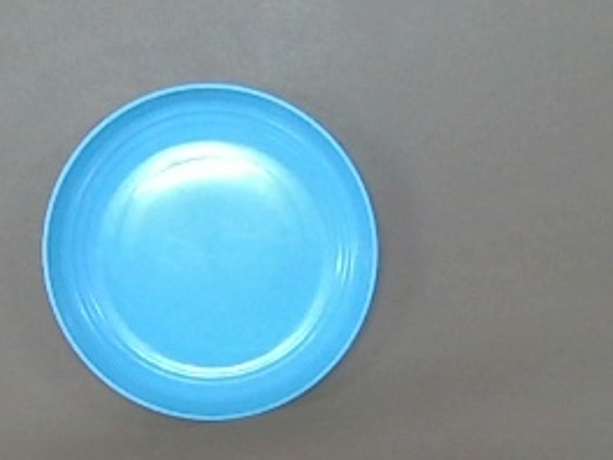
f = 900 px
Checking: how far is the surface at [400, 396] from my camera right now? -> 22.3 in
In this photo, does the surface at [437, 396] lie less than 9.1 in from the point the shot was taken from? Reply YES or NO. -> NO
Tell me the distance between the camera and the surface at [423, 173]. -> 22.1 in
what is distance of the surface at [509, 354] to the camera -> 22.5 in
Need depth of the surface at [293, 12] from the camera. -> 21.8 in
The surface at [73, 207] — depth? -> 21.0 in
